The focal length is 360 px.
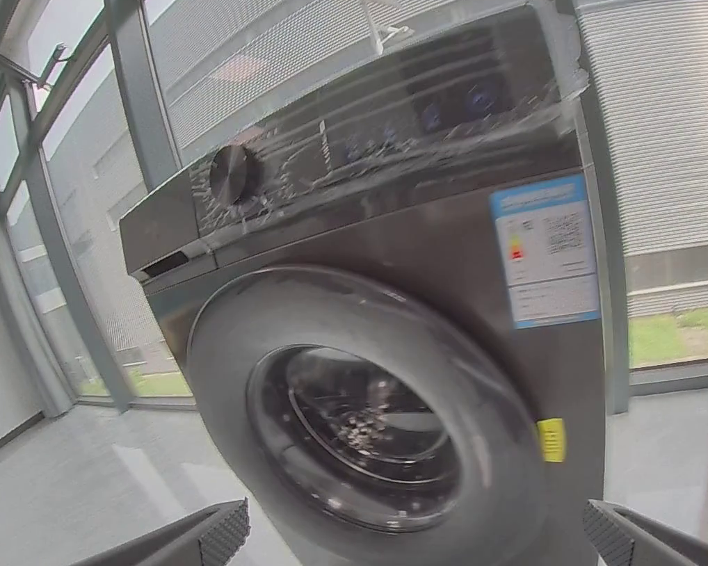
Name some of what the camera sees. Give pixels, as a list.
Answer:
- machine (377,374)

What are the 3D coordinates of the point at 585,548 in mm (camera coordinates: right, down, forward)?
(270, 316, 305)

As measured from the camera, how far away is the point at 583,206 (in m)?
0.223

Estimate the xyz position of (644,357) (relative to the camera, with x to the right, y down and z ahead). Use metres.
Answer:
(0.886, 0.214, 0.876)

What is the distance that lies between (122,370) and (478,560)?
2723mm

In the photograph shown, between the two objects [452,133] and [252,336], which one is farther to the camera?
[252,336]

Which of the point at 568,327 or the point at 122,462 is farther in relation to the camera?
the point at 122,462

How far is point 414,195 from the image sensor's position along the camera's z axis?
10.94 inches

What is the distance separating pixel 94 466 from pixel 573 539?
89.90 inches

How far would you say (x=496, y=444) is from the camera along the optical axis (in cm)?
32.3

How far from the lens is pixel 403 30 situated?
92.7 centimetres

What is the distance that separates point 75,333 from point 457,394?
125.38 inches

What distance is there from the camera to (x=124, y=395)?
7.752ft

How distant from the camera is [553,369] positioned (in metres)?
0.269

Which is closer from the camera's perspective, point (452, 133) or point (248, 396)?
point (452, 133)

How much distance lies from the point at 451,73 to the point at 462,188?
85 millimetres

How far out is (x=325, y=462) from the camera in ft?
1.695

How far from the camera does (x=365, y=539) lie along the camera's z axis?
1.570 ft
